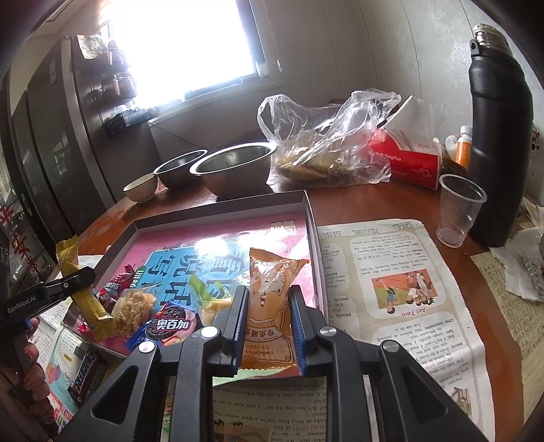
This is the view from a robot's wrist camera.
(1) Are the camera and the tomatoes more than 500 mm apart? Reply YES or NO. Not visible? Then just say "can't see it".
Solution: can't see it
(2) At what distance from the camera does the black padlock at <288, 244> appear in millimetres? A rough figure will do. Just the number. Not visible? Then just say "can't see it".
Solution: can't see it
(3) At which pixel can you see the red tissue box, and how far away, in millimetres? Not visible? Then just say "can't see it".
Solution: <407, 160>, 295 mm
